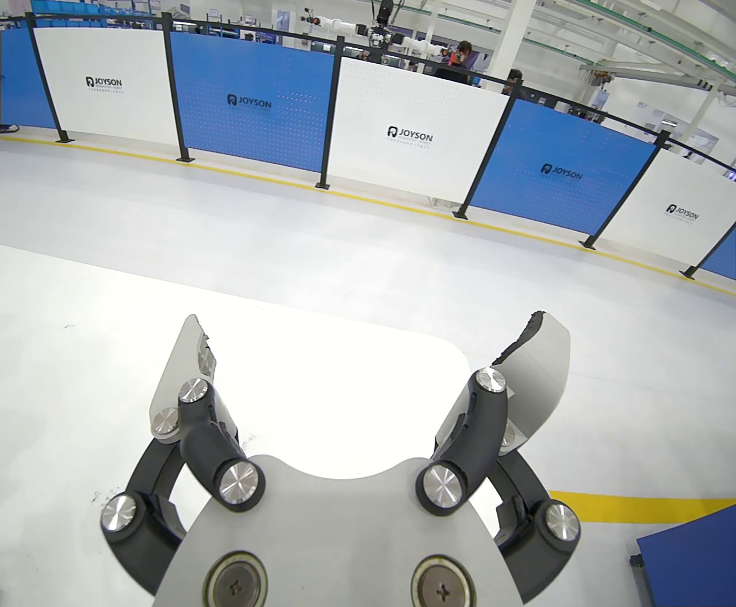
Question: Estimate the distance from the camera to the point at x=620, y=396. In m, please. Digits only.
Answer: 1.30

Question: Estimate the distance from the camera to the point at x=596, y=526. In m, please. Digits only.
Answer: 0.89

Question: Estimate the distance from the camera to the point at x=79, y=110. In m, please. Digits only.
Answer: 2.43

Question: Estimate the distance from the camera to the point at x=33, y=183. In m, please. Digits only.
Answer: 2.01

